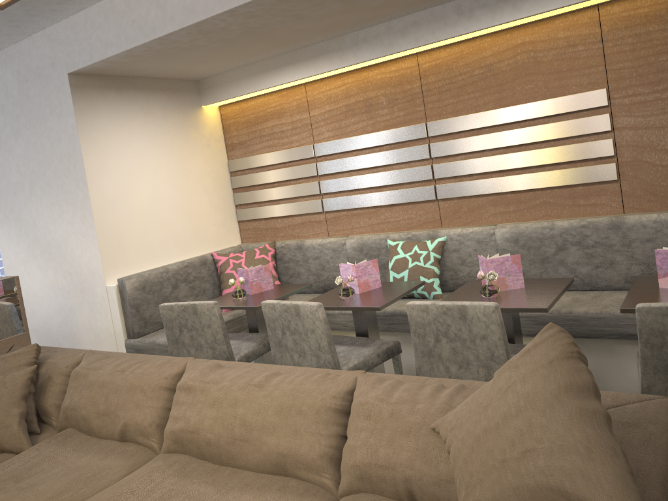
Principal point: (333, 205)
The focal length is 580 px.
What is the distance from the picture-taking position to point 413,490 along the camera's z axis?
4.99 ft

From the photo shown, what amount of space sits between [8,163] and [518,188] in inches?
139

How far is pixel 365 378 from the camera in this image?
180 cm

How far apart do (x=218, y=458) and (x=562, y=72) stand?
265cm

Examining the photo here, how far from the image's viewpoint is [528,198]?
3.43 meters

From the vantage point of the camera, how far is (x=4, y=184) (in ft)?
13.9

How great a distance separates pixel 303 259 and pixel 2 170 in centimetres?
228

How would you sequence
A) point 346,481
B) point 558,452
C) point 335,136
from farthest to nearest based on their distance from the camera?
point 335,136
point 346,481
point 558,452

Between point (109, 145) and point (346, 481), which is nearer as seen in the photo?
point (346, 481)

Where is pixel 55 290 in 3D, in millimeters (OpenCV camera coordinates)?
(-1947, 598, 4035)

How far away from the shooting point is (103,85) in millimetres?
3828

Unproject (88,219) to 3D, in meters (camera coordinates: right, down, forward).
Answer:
(-1.58, 0.09, 3.71)

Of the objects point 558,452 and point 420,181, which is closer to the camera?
point 558,452

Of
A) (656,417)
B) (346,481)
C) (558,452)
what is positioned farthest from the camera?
(346,481)

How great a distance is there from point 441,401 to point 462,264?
202 cm

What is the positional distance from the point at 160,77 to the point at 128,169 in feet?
2.44

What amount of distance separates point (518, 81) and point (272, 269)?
6.89 ft

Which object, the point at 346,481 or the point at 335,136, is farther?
the point at 335,136

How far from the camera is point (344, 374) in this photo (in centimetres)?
187

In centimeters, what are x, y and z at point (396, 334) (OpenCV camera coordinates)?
(38, 79, 352)

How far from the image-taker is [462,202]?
3.66m

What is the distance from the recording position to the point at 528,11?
311cm

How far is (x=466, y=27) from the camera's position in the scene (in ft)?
10.8
